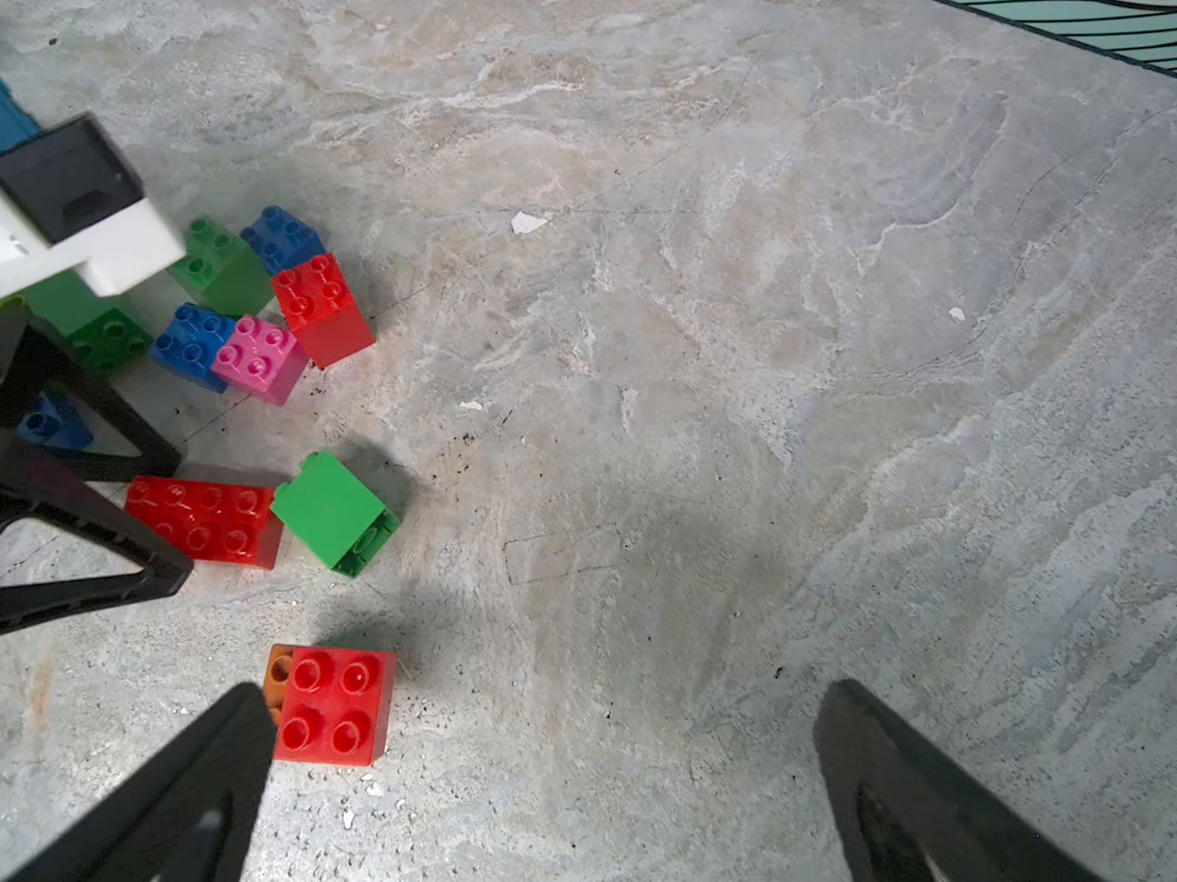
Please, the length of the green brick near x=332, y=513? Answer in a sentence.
The real-world length of the green brick near x=332, y=513 comes to approximately 2.0 inches.
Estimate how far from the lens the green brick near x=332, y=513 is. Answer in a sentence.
The green brick near x=332, y=513 is at a depth of 9.2 inches.
